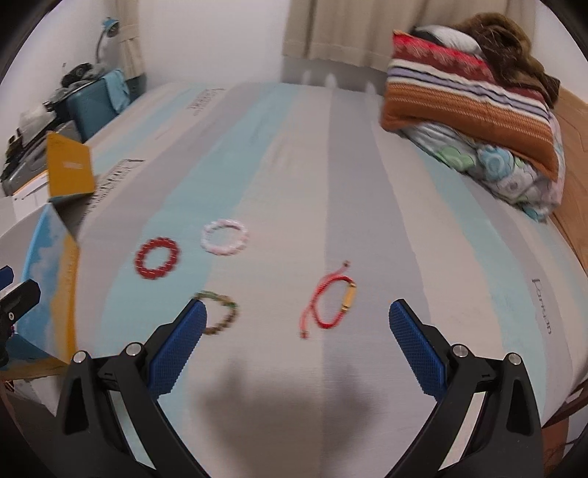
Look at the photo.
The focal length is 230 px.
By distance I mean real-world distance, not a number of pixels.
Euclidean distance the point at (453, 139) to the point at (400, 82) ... 10 inches
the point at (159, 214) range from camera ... 14 inches
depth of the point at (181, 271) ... 11 inches
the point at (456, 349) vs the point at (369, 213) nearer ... The point at (456, 349)
